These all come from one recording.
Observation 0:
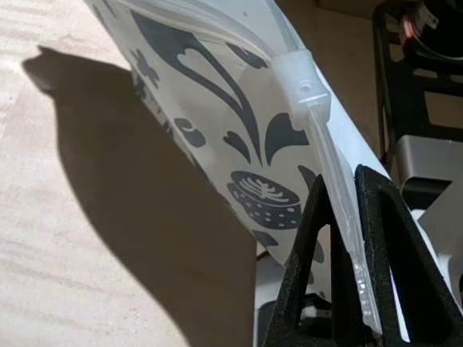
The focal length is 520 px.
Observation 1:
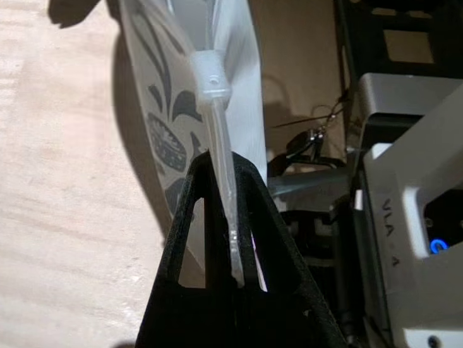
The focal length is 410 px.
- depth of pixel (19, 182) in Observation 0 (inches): 10.1
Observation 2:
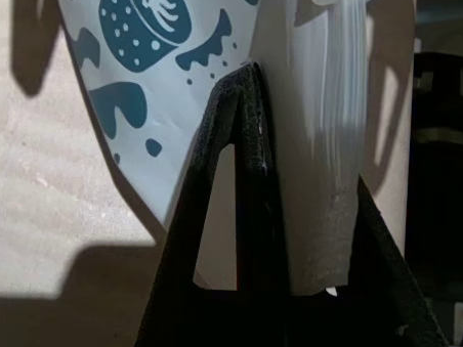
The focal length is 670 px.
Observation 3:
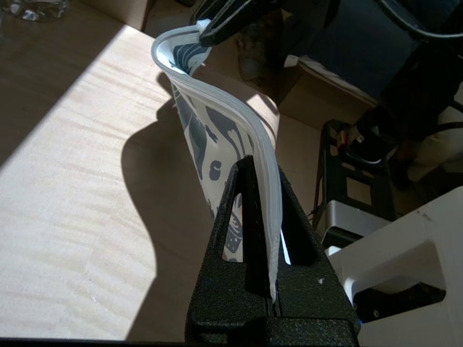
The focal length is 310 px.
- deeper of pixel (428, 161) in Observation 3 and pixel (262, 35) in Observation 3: pixel (262, 35) in Observation 3
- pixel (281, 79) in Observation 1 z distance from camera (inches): 48.3
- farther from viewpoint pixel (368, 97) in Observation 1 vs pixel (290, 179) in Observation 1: pixel (290, 179) in Observation 1
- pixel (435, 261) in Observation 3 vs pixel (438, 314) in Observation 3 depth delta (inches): 2.1
